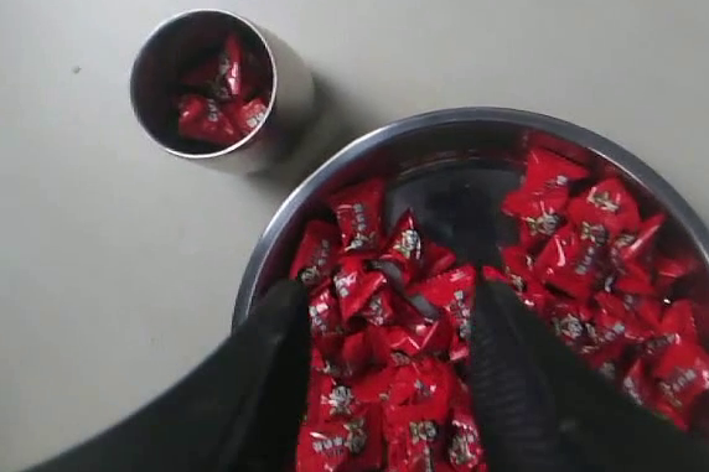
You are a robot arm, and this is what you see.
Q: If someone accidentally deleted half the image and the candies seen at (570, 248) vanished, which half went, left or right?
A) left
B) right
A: B)
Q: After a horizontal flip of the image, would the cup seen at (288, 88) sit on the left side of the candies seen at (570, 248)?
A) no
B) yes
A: A)
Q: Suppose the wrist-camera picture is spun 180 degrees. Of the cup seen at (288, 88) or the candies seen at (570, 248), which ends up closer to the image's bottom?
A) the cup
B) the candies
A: A)
